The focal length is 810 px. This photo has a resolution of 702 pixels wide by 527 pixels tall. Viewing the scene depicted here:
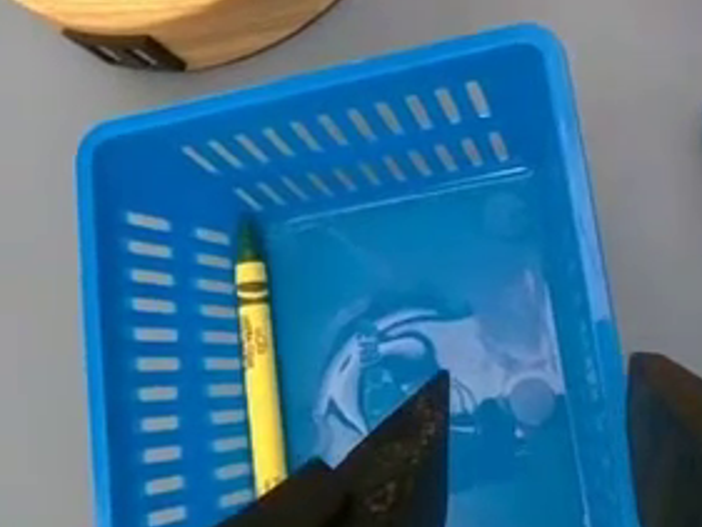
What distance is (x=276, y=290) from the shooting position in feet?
0.763

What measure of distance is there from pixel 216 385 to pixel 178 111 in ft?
0.238

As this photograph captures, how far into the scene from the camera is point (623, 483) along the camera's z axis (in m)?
0.150

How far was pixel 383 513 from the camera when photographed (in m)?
0.064

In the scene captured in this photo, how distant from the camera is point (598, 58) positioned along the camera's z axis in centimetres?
21.2

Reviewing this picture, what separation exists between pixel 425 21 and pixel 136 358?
122 mm

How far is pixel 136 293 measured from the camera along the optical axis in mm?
196

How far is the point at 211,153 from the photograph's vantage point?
0.199 meters

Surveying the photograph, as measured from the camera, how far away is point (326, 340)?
0.742ft

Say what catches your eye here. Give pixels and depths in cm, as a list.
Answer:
- blue tray (351, 208): 22.8 cm

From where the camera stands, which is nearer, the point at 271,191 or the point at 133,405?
the point at 133,405

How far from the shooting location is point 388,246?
22.4 cm

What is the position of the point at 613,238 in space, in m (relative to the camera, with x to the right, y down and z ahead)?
(0.069, -0.006, 0.205)

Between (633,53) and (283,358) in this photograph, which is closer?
(633,53)

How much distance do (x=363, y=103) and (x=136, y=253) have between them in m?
0.065

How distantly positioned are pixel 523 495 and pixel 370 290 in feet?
0.221

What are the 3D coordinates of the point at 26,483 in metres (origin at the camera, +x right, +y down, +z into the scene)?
(-0.096, 0.066, 0.254)

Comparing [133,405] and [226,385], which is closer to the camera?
[133,405]
